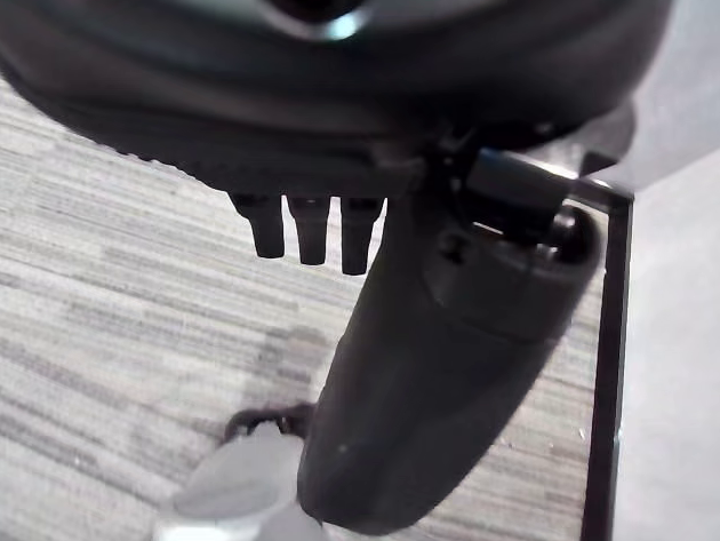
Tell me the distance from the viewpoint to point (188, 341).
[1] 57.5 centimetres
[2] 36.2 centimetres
1
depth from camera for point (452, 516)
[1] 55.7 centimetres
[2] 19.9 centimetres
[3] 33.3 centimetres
1
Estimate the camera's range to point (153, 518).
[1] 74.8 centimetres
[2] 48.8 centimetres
2
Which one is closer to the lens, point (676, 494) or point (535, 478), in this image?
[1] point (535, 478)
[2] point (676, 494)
2
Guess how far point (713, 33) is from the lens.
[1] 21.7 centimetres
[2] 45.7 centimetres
2
